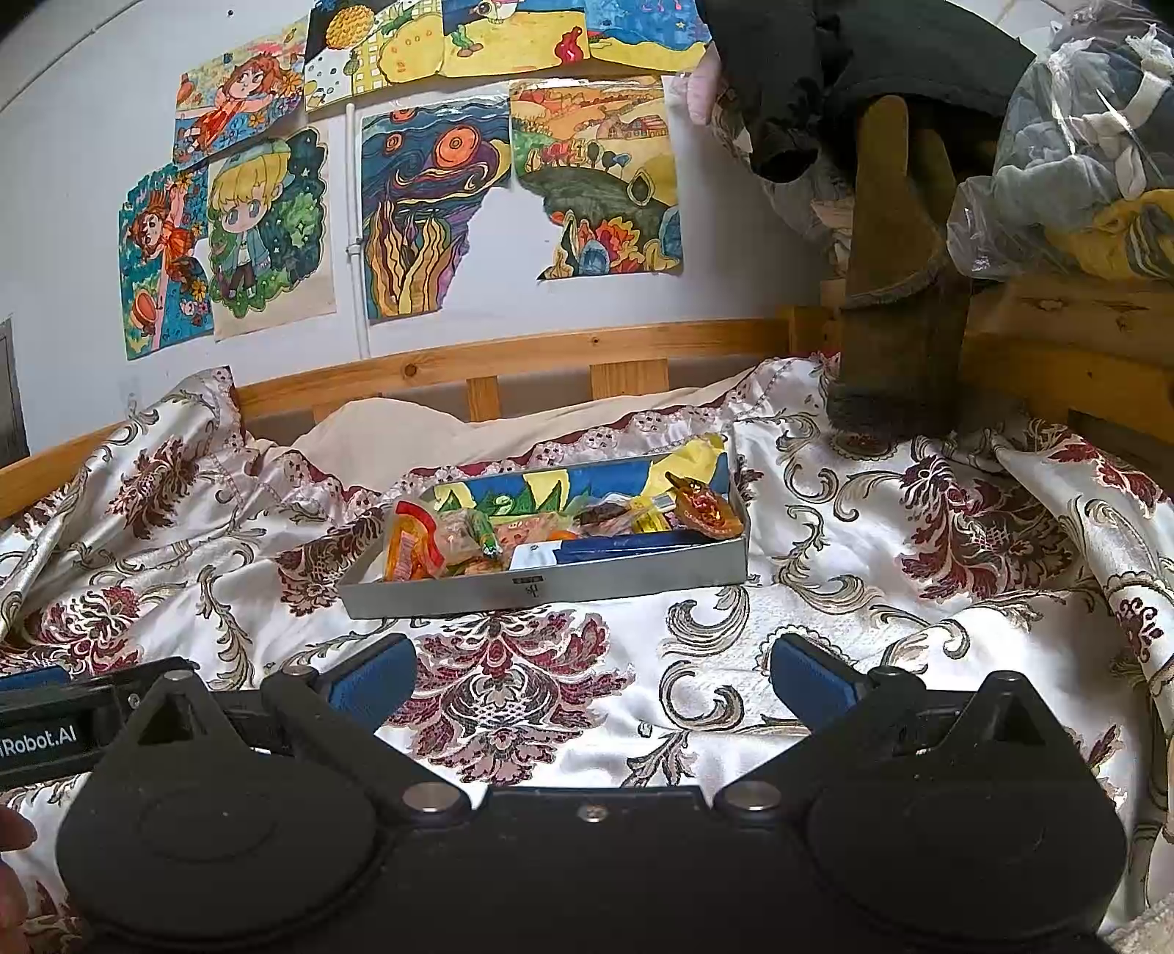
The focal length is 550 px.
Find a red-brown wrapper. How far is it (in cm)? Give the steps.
Pixel: (708, 505)
Edge pixels: (672, 495), (743, 526)
Size in pixels = √((743 - 672)² + (526 - 495)²) = 77 px
Physical size ≈ 6.1 cm
Distance = focal length × physical size / size in pixels = 550 × 6.1 / 77 = 43.6 cm
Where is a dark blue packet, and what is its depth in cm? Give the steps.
Pixel: (624, 547)
Edge pixels: (553, 553), (703, 536)
Size in pixels = √((703 - 553)² + (553 - 536)²) = 151 px
Physical size ≈ 11.4 cm
Distance = focal length × physical size / size in pixels = 550 × 11.4 / 151 = 41.5 cm
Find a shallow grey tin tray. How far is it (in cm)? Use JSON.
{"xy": [543, 587], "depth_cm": 40.0}
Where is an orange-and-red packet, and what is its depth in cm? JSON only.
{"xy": [412, 547], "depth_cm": 41.9}
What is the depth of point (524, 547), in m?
0.432
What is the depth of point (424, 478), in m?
0.672
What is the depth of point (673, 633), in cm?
34.9
